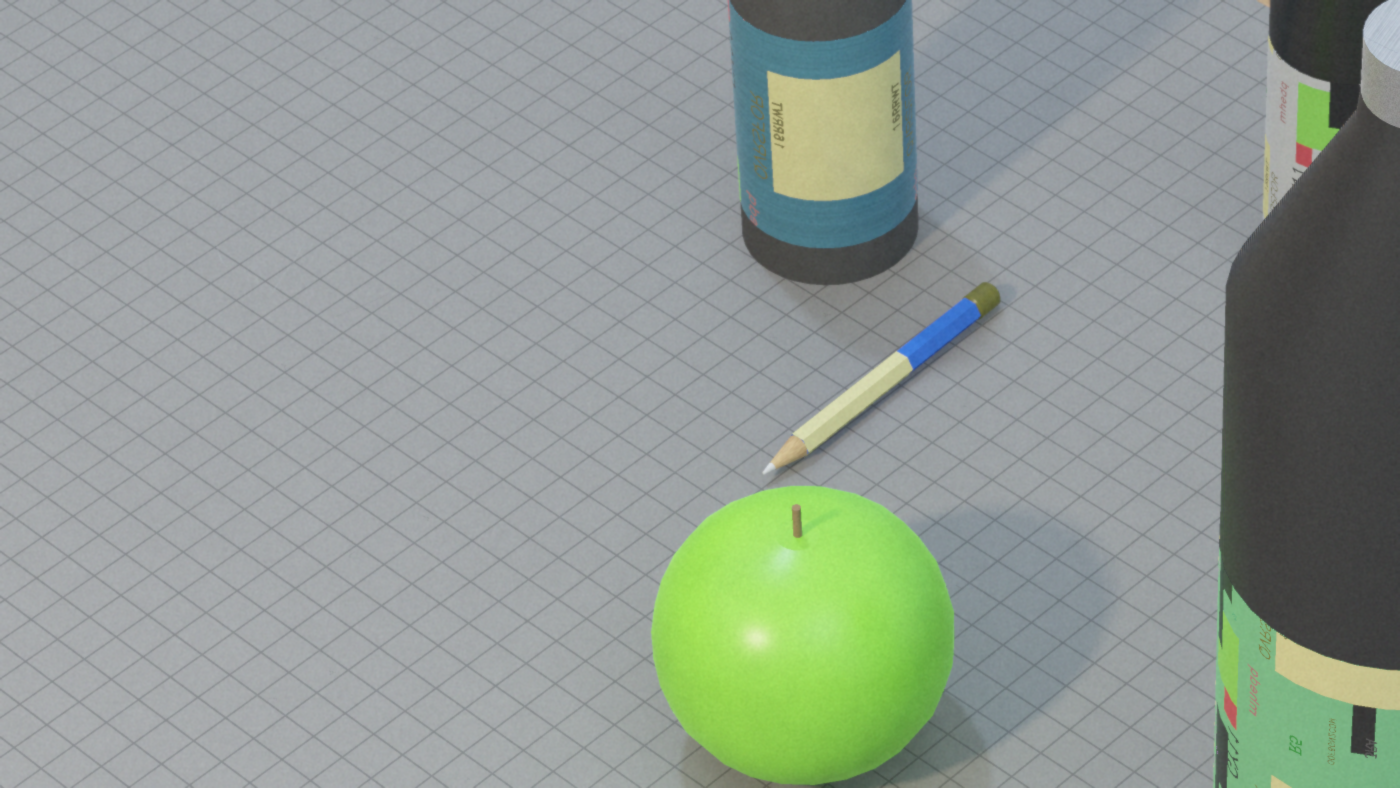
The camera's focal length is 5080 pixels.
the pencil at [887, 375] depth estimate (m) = 1.5
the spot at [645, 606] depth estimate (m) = 1.4
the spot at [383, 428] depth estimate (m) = 1.5
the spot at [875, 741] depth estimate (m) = 1.4
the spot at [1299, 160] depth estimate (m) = 1.5
